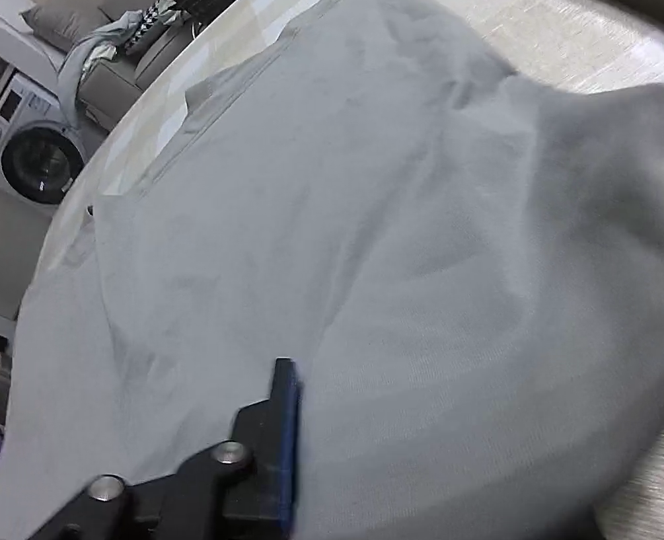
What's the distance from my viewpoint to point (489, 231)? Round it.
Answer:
That's 4 inches.
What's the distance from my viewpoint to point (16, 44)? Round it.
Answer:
That's 53 inches.
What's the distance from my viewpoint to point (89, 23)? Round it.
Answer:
That's 63 inches.
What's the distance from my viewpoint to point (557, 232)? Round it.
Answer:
That's 4 inches.
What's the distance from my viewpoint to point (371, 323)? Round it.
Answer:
That's 5 inches.
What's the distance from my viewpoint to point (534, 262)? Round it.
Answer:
That's 4 inches.
